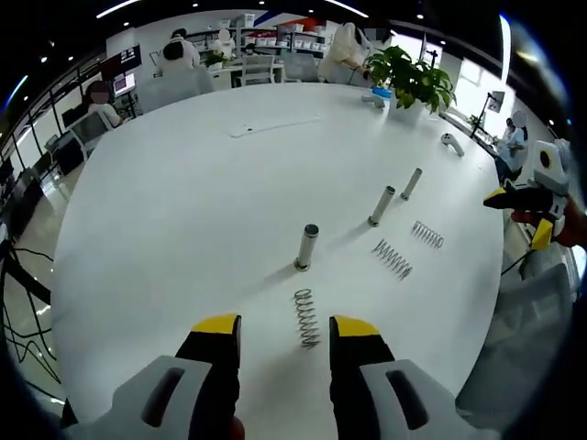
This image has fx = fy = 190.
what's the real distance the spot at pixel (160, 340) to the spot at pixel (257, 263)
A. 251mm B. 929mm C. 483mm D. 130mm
D.
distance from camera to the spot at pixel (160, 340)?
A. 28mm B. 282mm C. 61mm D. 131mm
D.
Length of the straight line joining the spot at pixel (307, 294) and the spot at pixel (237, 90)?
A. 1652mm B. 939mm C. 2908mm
B.
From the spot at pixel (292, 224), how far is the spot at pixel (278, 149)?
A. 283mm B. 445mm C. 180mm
C.
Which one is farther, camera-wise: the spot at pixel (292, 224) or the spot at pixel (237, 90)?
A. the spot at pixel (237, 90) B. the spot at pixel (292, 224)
A.
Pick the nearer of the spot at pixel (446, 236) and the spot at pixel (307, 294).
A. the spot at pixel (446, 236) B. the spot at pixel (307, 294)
B.
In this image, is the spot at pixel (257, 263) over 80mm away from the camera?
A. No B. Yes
B.
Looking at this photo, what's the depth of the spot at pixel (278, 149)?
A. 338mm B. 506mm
A.
